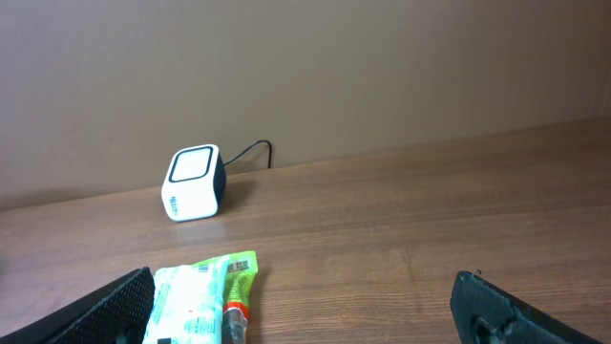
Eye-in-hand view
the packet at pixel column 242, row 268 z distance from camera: 0.347 m.
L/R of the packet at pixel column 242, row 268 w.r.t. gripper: Left.
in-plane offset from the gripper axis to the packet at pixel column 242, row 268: Left 0.068 m; down 0.172 m.
